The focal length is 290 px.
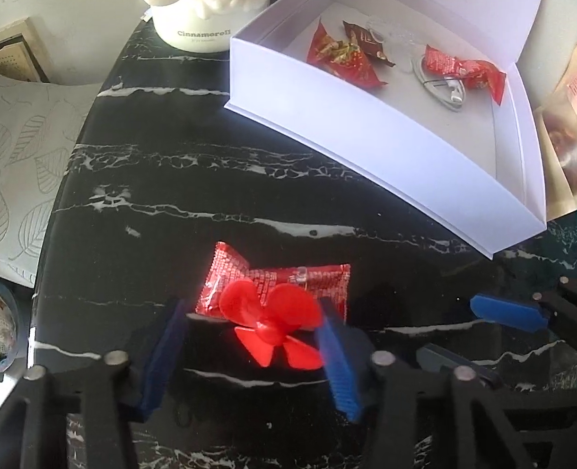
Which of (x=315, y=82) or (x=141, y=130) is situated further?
(x=141, y=130)

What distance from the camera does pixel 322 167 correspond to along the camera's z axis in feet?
0.570

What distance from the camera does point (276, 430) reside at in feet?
0.407

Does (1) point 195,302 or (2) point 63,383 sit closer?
(2) point 63,383

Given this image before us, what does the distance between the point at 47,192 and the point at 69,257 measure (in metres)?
0.420

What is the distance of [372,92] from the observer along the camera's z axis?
19.9 cm

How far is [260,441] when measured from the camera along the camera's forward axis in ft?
0.396

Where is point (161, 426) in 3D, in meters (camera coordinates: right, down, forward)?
(-0.060, 0.099, 0.114)

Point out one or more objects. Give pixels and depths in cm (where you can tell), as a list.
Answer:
- red plastic propeller (275,321): 11.3 cm
- black marble table (184,184): 15.6 cm
- open white box (378,145): 15.1 cm
- red candy packet (281,280)

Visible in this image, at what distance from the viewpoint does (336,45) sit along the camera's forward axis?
0.168 metres

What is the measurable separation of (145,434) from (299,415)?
0.265ft

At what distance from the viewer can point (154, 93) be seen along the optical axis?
173 millimetres

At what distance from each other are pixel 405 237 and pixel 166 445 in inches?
7.06

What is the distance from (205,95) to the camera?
0.584 feet

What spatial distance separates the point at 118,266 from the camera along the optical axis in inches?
5.33

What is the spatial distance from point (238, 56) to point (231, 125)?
0.160ft

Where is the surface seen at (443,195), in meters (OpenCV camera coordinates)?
(0.094, -0.022, 0.156)
